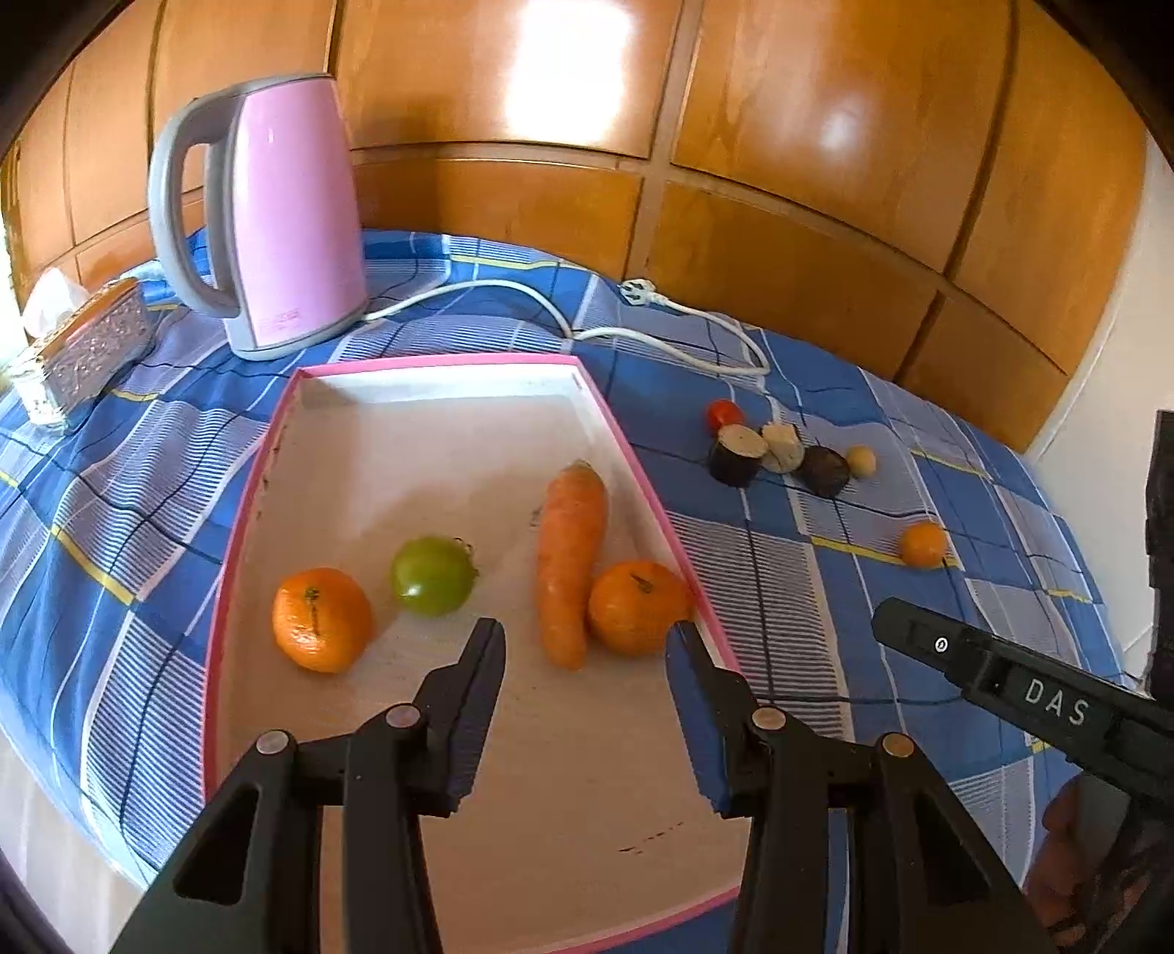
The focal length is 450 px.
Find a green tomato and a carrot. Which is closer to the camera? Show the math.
Green tomato: pixel (434, 571), depth ≈ 16.0 cm
Carrot: pixel (572, 525), depth ≈ 19.0 cm
Depths: 16.0 < 19.0
Closer: green tomato
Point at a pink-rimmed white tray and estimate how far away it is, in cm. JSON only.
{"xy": [585, 839], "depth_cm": 12.5}
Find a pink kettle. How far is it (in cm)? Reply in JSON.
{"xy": [287, 286], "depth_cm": 25.9}
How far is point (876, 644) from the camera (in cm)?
20.2
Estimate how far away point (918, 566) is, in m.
0.244
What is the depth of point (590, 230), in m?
0.415
